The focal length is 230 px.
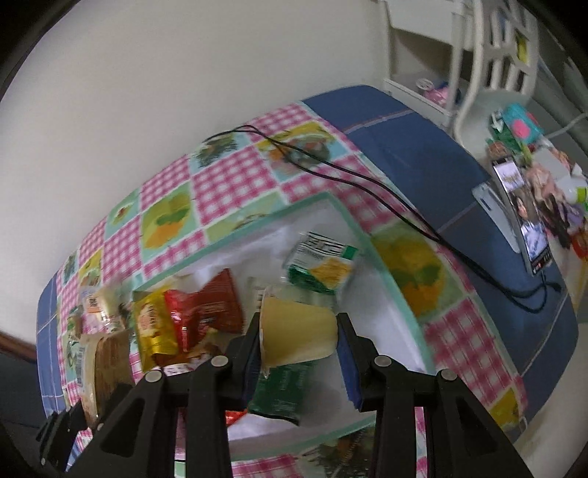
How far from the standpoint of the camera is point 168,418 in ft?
0.169

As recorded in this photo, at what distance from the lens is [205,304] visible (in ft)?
0.659

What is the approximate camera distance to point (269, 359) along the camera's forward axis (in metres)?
0.095

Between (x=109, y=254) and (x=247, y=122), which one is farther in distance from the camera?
(x=247, y=122)

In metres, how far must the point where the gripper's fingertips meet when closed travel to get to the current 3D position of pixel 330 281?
0.072

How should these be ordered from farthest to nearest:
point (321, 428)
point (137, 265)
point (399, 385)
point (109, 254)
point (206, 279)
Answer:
point (109, 254) > point (137, 265) > point (206, 279) > point (321, 428) > point (399, 385)

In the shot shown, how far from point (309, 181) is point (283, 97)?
25.7cm

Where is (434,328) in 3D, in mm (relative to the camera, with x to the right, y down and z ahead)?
(138, 71, 191)

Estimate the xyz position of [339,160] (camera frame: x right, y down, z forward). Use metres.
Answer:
(0.060, -0.141, 0.300)

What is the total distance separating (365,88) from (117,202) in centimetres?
62.6

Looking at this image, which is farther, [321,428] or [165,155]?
[165,155]

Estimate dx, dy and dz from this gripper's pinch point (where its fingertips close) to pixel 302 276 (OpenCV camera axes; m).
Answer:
(0.003, -0.021, 0.074)

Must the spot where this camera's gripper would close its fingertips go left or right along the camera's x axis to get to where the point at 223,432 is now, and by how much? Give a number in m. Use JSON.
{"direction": "left", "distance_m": 0.022}

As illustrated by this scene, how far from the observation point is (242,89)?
343 mm

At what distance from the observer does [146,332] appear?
19.0cm

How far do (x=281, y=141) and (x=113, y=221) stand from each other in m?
0.387

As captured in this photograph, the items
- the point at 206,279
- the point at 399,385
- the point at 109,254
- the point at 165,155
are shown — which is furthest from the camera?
the point at 165,155

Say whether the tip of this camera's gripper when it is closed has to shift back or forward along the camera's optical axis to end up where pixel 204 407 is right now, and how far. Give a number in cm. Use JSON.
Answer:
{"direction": "back", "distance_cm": 7.9}

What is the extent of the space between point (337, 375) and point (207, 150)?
42.0 cm

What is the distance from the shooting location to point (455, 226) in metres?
0.230

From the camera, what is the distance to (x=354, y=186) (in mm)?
278

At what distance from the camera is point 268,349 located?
0.094 m

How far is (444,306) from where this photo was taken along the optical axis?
0.198 meters

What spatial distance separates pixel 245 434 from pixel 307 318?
0.599ft

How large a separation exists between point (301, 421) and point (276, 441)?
36 millimetres

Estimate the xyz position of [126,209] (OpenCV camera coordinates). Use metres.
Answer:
(-0.359, -0.104, 0.364)

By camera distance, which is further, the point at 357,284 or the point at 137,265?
the point at 137,265
